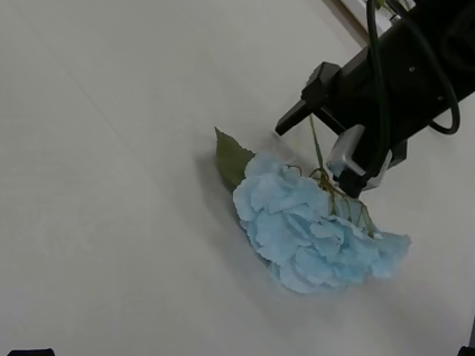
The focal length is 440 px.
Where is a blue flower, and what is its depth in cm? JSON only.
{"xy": [292, 223], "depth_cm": 36.2}
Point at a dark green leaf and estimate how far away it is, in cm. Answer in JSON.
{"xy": [231, 160], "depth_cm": 40.8}
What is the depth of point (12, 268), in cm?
26.8
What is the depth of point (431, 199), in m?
0.61
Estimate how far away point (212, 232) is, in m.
0.37
